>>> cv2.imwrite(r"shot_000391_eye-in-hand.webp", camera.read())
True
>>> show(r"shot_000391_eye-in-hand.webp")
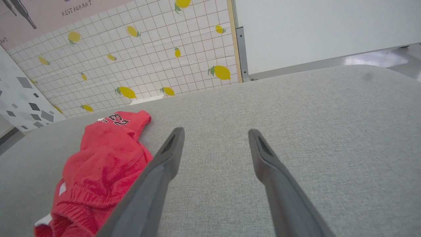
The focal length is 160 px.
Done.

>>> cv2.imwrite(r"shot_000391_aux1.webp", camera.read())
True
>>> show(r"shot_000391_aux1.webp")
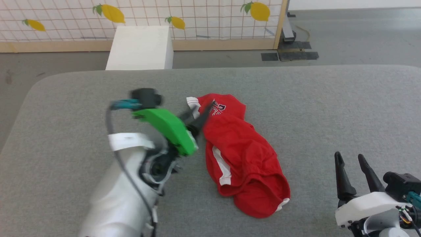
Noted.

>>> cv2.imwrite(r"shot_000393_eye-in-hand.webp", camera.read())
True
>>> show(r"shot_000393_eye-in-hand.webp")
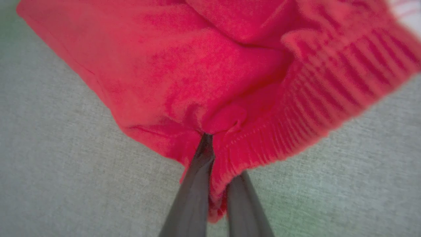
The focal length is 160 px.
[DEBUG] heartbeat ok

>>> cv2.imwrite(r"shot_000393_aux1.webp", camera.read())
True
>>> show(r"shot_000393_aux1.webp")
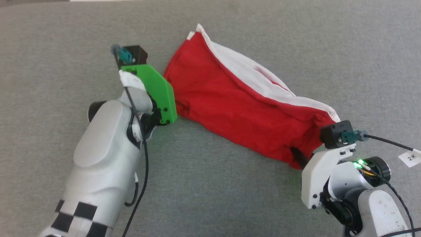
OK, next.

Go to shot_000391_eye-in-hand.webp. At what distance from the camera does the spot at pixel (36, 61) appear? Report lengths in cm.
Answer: ~89.2 centimeters.
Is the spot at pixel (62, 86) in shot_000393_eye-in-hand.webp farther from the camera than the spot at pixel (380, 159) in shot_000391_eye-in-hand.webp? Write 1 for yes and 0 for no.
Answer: 0
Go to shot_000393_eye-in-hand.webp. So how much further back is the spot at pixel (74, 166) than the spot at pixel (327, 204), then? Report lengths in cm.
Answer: ~3.6 centimeters.
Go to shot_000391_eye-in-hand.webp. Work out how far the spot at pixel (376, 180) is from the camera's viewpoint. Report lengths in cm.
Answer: ~15.8 centimeters.
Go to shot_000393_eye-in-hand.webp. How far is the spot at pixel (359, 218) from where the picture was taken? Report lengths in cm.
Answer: ~8.6 centimeters.
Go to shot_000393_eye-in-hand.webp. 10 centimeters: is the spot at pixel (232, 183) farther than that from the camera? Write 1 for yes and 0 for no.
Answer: 0
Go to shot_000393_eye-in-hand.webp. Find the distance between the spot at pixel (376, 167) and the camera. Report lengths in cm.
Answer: ~8.7 centimeters.
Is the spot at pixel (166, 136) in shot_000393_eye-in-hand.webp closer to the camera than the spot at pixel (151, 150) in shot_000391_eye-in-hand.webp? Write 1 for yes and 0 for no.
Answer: 1
